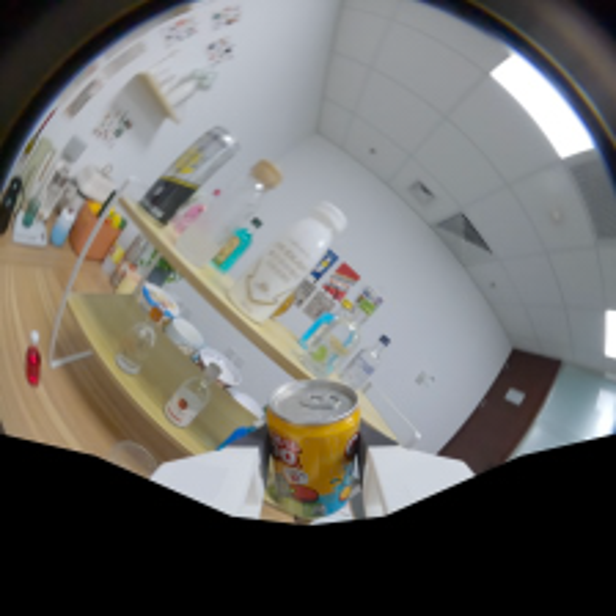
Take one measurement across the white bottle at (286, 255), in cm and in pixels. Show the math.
Actual size ≈ 4.2 cm
Edge pixels: (275, 244), (304, 273)
Apparent size = √((304 - 275)² + (273 - 244)²) = 41 px
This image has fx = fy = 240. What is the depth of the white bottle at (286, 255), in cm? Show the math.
Depth = focal length × actual size / apparent size = 240 × 4.2 / 41 = 24.6 cm
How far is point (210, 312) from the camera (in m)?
2.025
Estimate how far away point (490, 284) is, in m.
1.966
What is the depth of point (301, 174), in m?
2.029
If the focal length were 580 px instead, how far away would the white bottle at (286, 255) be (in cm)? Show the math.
Depth = focal length × actual size / apparent size = 580 × 4.2 / 41 = 59.4 cm
